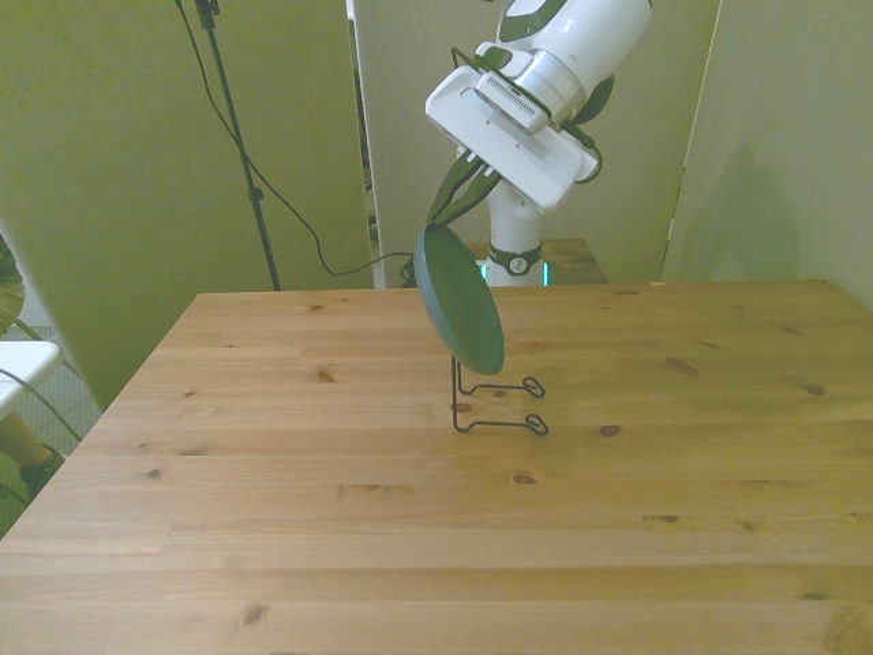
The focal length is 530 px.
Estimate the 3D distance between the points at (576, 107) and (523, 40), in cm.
11.2
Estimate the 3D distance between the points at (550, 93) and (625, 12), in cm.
11.2
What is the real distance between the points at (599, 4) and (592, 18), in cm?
1.6
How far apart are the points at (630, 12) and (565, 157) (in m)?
0.16
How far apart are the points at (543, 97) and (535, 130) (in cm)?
3.5
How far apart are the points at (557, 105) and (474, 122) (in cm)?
9.4
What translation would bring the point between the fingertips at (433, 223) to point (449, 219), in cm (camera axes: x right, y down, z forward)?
1.9, -0.5, -0.1
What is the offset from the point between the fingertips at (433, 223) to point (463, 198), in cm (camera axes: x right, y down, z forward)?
3.5, -2.5, -1.8
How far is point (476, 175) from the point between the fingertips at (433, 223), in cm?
7.4
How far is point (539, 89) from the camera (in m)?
0.57
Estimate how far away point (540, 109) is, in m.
0.58
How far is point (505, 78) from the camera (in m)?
0.59
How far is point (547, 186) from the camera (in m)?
0.58
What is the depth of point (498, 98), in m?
0.60
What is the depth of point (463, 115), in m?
0.61
